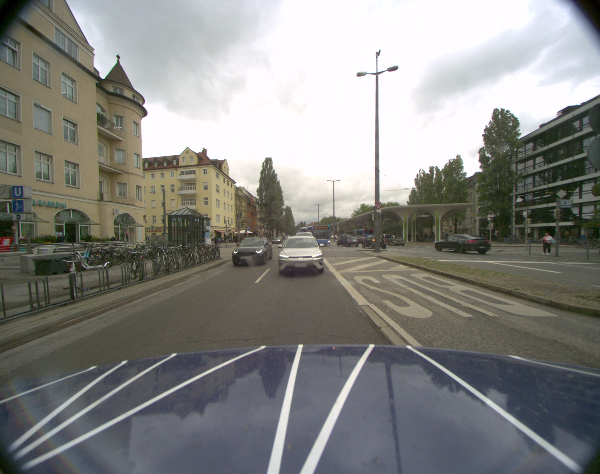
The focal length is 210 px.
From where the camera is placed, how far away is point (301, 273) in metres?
7.49

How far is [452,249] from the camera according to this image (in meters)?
18.1

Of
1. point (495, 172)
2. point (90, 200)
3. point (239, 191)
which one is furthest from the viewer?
point (239, 191)

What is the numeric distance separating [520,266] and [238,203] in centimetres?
6492

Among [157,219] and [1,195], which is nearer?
[1,195]

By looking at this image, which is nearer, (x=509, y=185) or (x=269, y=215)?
(x=509, y=185)

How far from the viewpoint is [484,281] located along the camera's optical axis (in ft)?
20.6

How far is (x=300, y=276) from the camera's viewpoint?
844 centimetres

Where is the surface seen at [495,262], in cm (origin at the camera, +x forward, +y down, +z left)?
(1205, 130, -1112)

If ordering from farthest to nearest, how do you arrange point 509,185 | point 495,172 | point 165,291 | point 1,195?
point 495,172, point 509,185, point 1,195, point 165,291

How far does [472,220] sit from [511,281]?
241 ft

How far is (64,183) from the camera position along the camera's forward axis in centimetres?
1798

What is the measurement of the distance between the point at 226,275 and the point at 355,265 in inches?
251

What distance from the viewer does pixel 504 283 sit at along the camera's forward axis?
19.9 feet

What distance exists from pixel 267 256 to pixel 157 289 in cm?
608

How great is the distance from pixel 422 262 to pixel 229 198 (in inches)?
2178

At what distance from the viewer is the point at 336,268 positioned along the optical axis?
1013 cm

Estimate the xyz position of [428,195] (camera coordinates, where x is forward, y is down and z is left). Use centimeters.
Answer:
(7879, -1628, -4762)

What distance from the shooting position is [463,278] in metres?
6.74

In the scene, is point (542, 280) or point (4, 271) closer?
point (542, 280)

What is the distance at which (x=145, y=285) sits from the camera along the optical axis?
718 centimetres

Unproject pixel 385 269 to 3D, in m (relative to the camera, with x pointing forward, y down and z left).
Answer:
(9.33, 1.35, -3.75)

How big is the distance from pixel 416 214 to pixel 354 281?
43.5m
